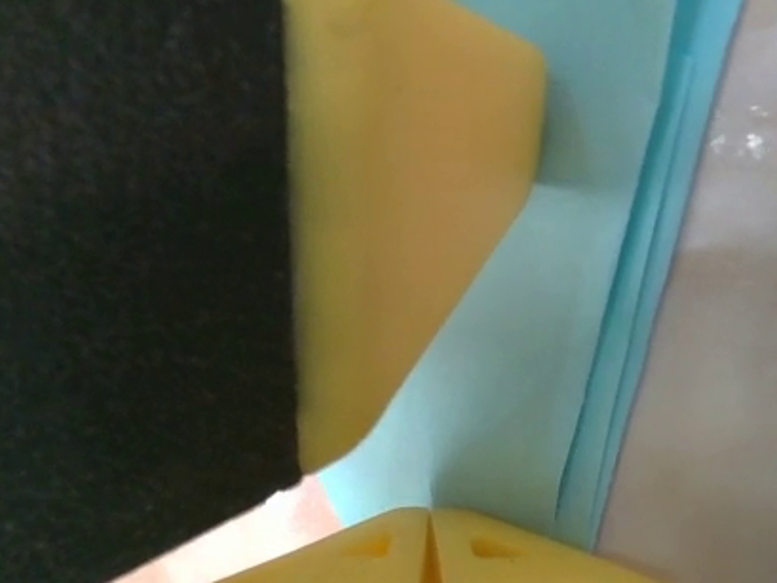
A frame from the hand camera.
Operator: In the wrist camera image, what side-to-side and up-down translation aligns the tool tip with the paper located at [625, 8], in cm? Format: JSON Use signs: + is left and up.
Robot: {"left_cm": -1.8, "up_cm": 6.3}
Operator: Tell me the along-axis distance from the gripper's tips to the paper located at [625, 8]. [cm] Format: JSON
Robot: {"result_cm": 0.5}
